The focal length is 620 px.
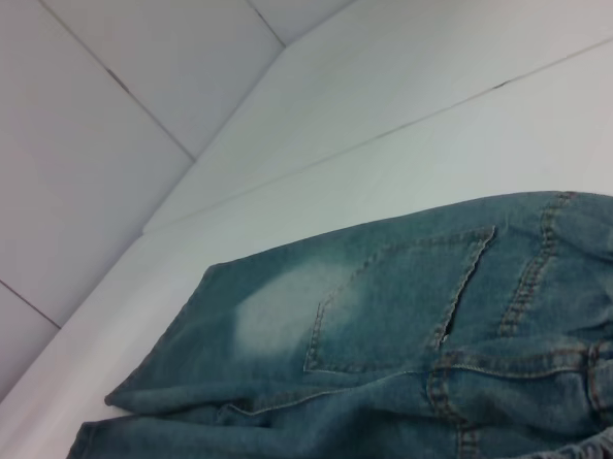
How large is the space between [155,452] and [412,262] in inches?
10.00

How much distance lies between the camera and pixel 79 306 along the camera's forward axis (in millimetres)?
1004

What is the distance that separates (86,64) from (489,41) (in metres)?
0.69

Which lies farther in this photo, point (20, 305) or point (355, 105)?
point (20, 305)

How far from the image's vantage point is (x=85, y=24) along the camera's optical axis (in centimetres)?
106.1

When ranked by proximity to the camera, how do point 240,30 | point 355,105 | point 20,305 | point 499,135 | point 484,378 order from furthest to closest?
point 240,30 → point 20,305 → point 355,105 → point 499,135 → point 484,378

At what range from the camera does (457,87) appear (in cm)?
62.3

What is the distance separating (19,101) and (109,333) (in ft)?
1.39

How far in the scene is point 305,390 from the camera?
41.4 centimetres

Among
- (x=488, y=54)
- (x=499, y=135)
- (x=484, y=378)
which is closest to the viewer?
(x=484, y=378)

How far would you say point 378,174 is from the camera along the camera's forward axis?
1.970 feet

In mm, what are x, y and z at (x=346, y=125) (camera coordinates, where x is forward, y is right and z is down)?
(764, 49, -128)

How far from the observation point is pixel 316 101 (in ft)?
3.04

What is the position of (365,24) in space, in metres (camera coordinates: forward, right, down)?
(1.054, 0.100, -0.346)

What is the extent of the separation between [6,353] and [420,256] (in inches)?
28.88

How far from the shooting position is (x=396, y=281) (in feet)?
1.45

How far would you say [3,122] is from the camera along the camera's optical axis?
0.96 metres

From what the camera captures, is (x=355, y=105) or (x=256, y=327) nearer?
(x=256, y=327)

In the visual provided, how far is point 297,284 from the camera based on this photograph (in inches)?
21.23

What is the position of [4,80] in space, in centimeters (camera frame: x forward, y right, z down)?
(96.8, -46.3, -22.8)

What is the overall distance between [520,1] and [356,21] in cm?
48.0

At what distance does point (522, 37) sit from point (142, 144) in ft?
2.33

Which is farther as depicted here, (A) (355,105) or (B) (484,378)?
(A) (355,105)
